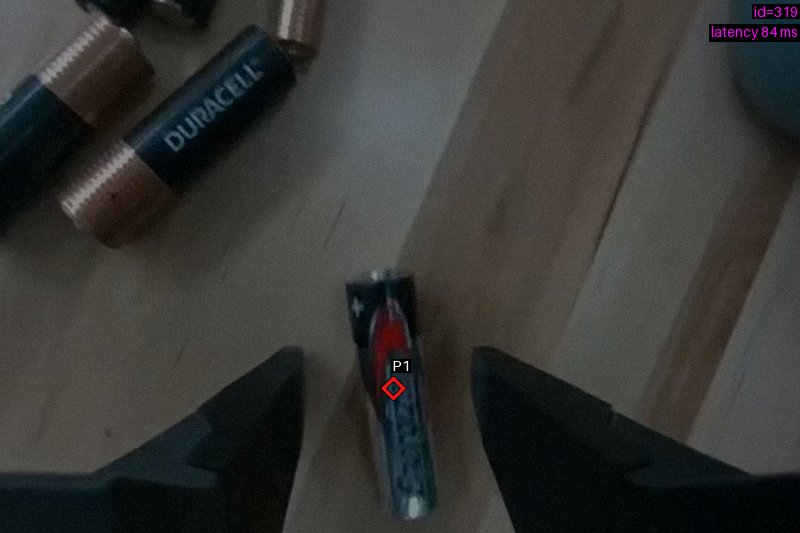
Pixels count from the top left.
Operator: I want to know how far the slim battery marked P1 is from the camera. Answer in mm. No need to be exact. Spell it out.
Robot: eighty-six millimetres
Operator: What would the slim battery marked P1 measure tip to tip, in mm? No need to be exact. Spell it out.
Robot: forty-three millimetres
